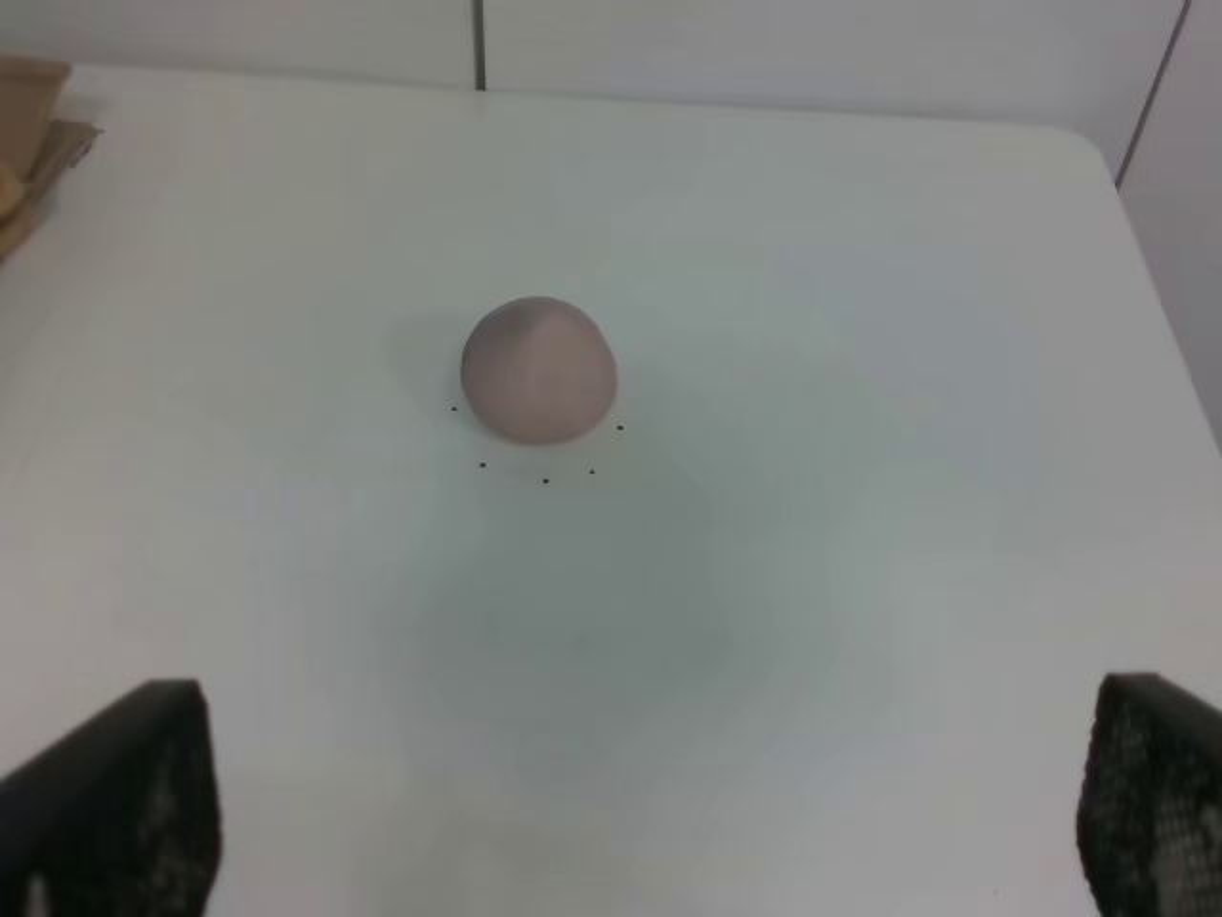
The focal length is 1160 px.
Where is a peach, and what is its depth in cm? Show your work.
Location: (539, 369)
Edge pixels: (461, 370), (615, 370)
Apparent size = 615 - 461 = 154 px
Real size: about 6.7 cm
Depth = focal length * real size / apparent size = 1160 * 6.7 / 154 = 50.5 cm
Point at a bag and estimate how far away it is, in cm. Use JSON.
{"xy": [35, 144], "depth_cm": 59.7}
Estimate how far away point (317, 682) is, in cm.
43.2
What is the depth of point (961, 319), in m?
0.576
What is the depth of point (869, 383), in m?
0.545
